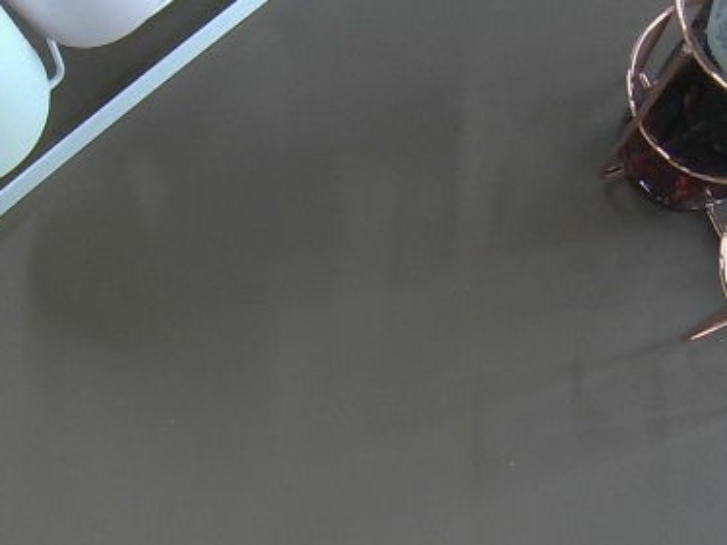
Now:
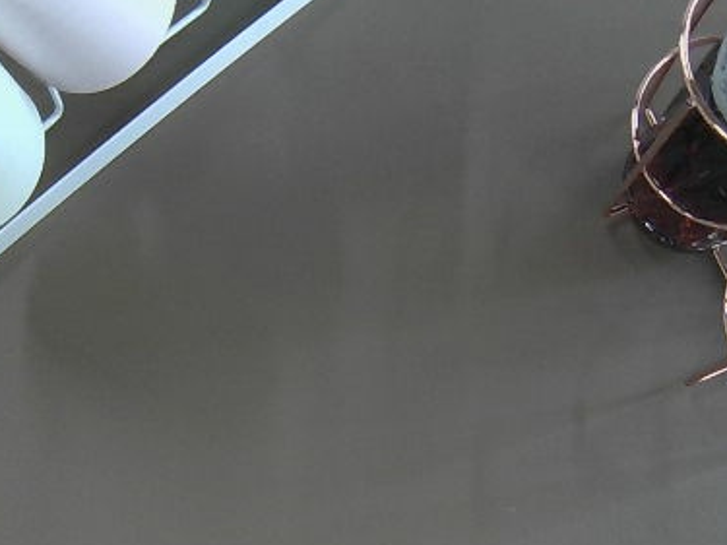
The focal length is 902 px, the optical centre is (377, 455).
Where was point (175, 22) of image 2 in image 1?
out of view
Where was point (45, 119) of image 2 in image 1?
[49, 78]
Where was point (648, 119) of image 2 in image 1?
[642, 81]
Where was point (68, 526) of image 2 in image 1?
[70, 484]
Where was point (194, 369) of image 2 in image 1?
[195, 328]
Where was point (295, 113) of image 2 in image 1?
[293, 77]
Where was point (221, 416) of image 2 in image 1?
[223, 374]
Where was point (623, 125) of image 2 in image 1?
[617, 89]
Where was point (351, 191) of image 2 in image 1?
[350, 153]
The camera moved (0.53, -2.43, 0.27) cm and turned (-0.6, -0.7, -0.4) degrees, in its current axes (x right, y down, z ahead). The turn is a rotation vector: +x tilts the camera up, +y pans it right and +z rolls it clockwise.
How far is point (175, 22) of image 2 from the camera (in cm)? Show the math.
Match in image 1: out of view, so can't triangulate
Depth ~ 42.8 cm
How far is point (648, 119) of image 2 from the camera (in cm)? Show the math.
Match in image 1: (642, 81)
Lens distortion: small
Without the rotation = (642, 81) rotated by (0.6, 0.7, 0.4) degrees = (658, 70)
Shift in y = 70 - 119 = -49 px
Pixels from centre = 70 - 455 = -385 px
Depth = (focal length * move down - pixels from centre * move ahead) / shift = (902 * (-2.43) - (-385) * 0.27) / (-49) = (-2191.86 - (-103.95)) / (-49) = -2087.91 / (-49) = 42.6 cm
